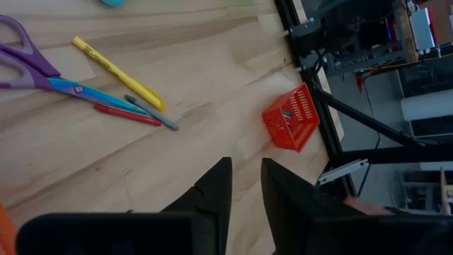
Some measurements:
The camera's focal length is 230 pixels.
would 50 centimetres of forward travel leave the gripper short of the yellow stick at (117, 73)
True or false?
False

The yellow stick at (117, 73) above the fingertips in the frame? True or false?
True

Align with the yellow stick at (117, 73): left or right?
Left

